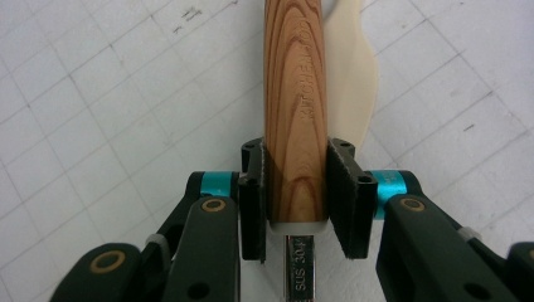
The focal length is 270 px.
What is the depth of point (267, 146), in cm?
8.4
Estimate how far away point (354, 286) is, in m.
0.10
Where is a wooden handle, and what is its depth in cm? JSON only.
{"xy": [294, 54], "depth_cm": 8.2}
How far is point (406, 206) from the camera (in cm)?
6.5
